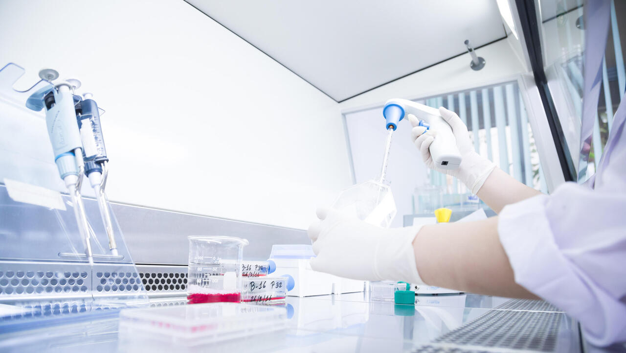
* **the electronic pipette seen at (66, 143) actual length:** 9.0 in
* **the pipette shaft seen at (104, 210) width (real):** 0.4 in
* **the electronic pipette seen at (66, 143) width:** 1.3 in
* **the pipette shaft seen at (104, 210) camera depth:** 22.5 in
* **lens-to-clear plastic container seen at (201, 323) distance:** 14.4 in
* **the glass beaker seen at (214, 269) breadth:** 2.5 in
* **the clear plastic container seen at (201, 323) end-to-end length:** 5.4 in
